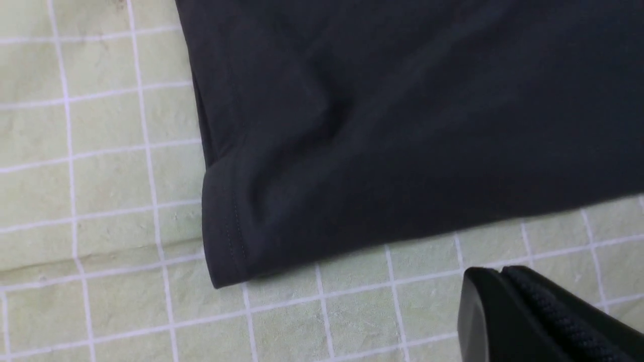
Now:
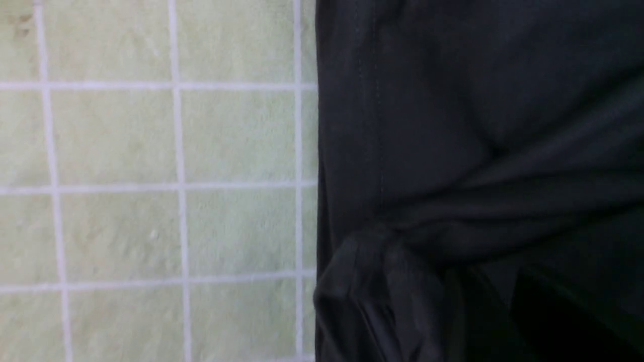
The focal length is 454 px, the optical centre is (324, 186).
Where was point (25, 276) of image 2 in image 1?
[125, 144]
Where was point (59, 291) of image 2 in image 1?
[146, 152]
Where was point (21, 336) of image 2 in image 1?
[122, 183]
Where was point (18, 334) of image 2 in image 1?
[121, 182]
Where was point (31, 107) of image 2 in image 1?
[127, 47]
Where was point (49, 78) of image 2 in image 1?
[137, 31]
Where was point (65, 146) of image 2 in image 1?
[147, 66]
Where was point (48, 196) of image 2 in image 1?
[138, 95]
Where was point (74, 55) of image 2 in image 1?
[150, 18]
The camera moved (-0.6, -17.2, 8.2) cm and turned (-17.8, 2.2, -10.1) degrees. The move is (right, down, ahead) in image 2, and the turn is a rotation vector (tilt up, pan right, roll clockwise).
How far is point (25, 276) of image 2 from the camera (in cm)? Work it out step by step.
Same point in image 1: (125, 144)
Lens distortion: small
Corrected for the turn = (125, 144) rotated by (17.8, -2.2, 10.1) degrees = (108, -51)
Shift in y = -51 − 276 = -327 px
Pixels from centre = -51 − 186 = -237 px
Depth = (focal length × move down − pixels from centre × move ahead) / shift = (454 × (-17.2) − (-237) × 8.2) / (-327) = (-7808.8 − (-1943.4)) / (-327) = -5865.4 / (-327) = 17.9 cm
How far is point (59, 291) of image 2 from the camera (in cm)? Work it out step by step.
Same point in image 1: (146, 152)
Lens distortion: small
Corrected for the turn = (146, 152) rotated by (17.8, -2.2, 10.1) degrees = (132, -36)
Shift in y = -36 − 291 = -327 px
Pixels from centre = -36 − 186 = -222 px
Depth = (focal length × move down − pixels from centre × move ahead) / shift = (454 × (-17.2) − (-222) × 8.2) / (-327) = (-7808.8 − (-1820.4)) / (-327) = -5988.4 / (-327) = 18.3 cm
